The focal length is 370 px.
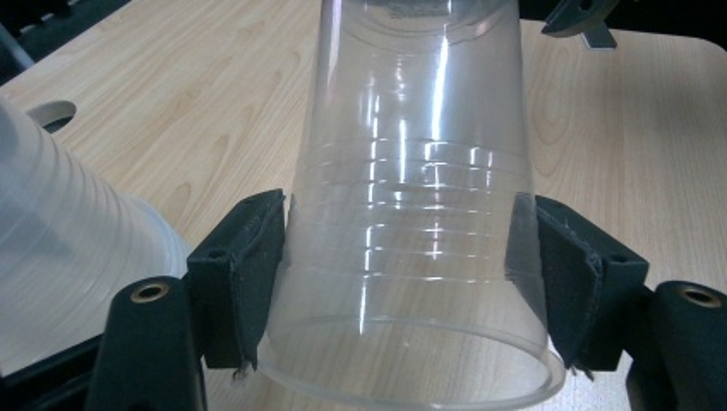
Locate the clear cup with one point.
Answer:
(412, 214)

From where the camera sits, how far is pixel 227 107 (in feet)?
0.99

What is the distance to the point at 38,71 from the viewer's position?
35.9 cm

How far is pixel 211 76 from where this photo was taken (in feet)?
1.09

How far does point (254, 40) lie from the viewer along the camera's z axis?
0.36 meters

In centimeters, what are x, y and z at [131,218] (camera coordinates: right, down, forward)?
(-6.5, 0.3, 10.3)

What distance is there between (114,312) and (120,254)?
3.9 centimetres

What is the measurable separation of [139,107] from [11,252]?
0.28 meters

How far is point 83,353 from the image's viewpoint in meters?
0.06

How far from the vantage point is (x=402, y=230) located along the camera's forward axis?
7.4 cm

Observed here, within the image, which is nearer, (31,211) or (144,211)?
(31,211)

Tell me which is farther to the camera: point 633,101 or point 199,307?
point 633,101

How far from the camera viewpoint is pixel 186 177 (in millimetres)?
257

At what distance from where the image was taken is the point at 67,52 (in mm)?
377

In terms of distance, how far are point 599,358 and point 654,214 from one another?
0.19m

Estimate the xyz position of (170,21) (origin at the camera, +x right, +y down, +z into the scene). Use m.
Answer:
(-0.210, -0.201, 0.401)

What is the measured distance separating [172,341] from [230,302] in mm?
15
